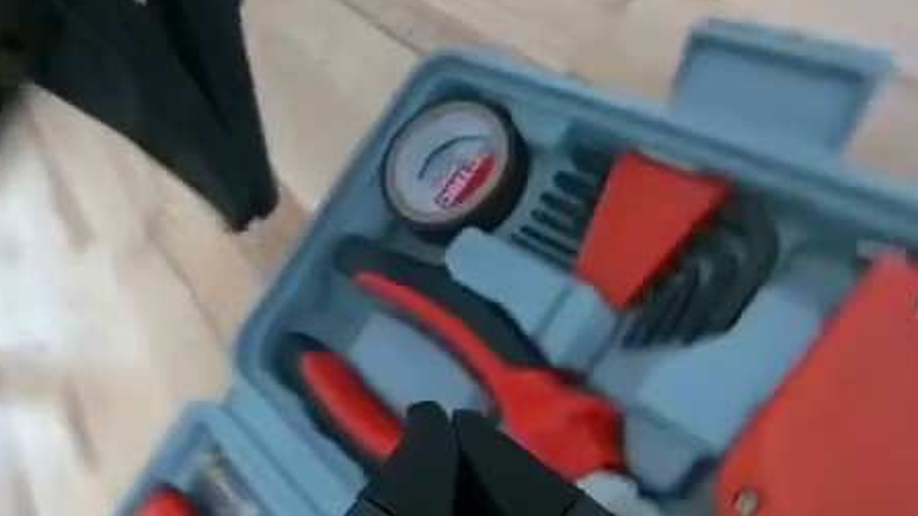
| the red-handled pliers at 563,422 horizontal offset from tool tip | 1 inch right |
